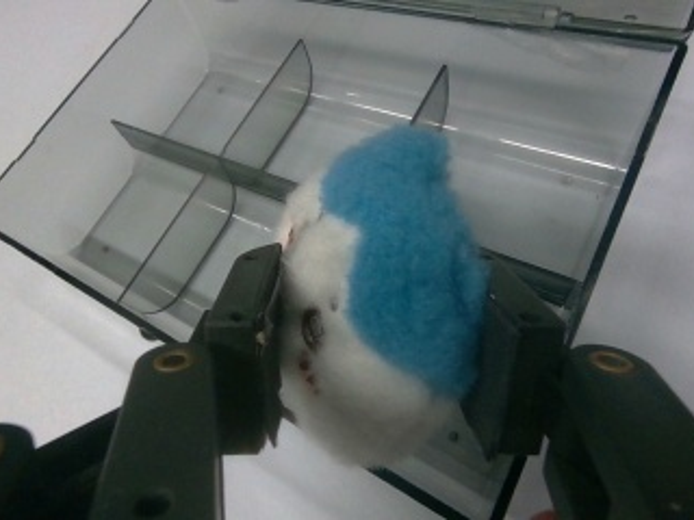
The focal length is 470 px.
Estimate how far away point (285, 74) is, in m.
0.18
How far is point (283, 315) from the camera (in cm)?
9.0
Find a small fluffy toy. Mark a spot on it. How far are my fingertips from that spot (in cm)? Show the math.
Where the fingertips would meet: at (353, 287), depth ≈ 11.2 cm
Small fluffy toy: at (389, 293), depth ≈ 8.1 cm
Ahead = object depth − fingertip depth = 8.1 − 11.2 = -3.1 cm
Right of the fingertips ≈ 0.4 cm
Down from the fingertips ≈ -0.1 cm
Distance = √(ahead² + right² + down²) = √((-3.1)² + 0.4² + (-0.1)²) = 3.1 cm
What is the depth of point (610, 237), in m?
0.10
